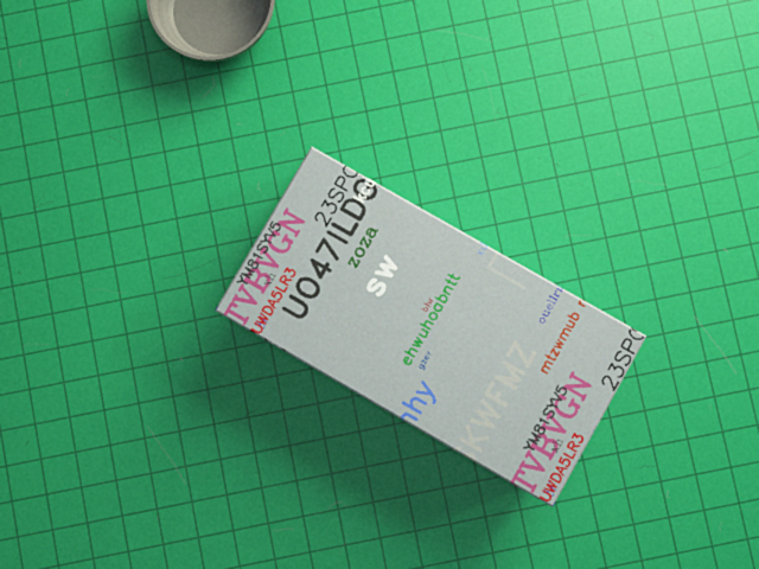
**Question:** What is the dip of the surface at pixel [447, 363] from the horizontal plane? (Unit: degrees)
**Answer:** 0

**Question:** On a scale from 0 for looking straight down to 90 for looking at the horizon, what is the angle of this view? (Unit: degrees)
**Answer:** 3

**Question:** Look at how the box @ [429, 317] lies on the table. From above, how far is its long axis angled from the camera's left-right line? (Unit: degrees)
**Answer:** 30

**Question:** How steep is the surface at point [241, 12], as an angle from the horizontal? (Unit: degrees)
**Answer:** 0

